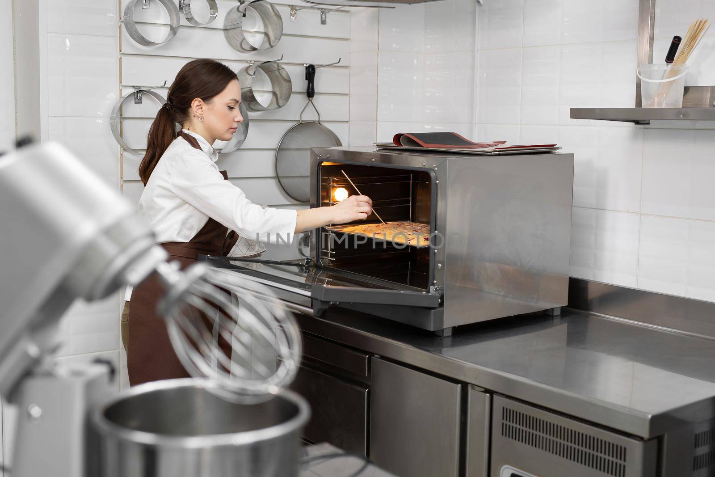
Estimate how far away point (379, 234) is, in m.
1.950
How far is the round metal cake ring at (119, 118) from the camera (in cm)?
227.0
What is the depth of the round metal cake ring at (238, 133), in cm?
247.5
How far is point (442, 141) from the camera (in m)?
1.916
